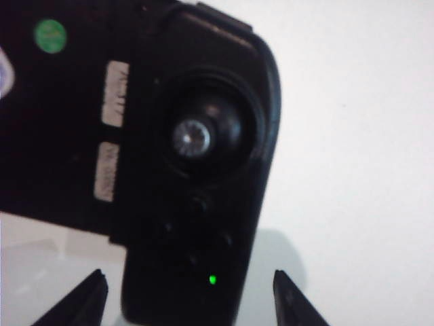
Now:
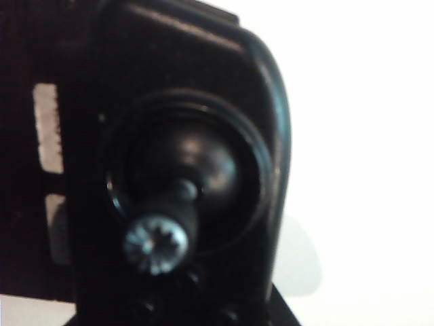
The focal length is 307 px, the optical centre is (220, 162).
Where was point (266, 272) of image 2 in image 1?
[257, 200]
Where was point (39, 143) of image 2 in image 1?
[104, 102]
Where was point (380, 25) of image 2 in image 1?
[358, 37]
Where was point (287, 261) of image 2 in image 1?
[277, 222]
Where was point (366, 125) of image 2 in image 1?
[345, 114]
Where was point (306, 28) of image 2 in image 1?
[302, 36]
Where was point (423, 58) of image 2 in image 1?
[390, 64]
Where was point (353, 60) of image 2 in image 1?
[337, 62]
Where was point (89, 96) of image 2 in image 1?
[148, 67]
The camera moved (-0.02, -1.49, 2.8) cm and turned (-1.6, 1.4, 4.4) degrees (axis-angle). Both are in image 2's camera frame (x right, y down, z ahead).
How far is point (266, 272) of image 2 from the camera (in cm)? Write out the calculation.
Match in image 1: (257, 200)
Lens distortion: small
With the camera's turn undone = (257, 200) rotated by (1.6, -1.4, -4.4) degrees = (252, 189)
Disparity in y = 189 - 272 = -83 px
Pixels from centre = 189 - 162 = 27 px
Depth = (focal length × move down - pixels from centre × move ahead) / disparity = (307 × (-1.49) - 27 × 2.8) / (-83) = (-457.43 - 75.6) / (-83) = -533.03 / (-83) = 6.4 cm
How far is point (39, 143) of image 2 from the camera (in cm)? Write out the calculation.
Match in image 1: (104, 102)
Lens distortion: small
With the camera's turn undone = (104, 102) rotated by (1.6, -1.4, -4.4) degrees = (90, 102)
Disparity in x = 90 - 39 = 51 px
Pixels from centre = 90 - 220 = -130 px
Depth = (focal length × move right - pixels from centre × move ahead) / disparity = (307 × (-0.02) - (-130) × 2.8) / 51 = (-6.14 - (-364)) / 51 = 357.86 / 51 = 7.0 cm
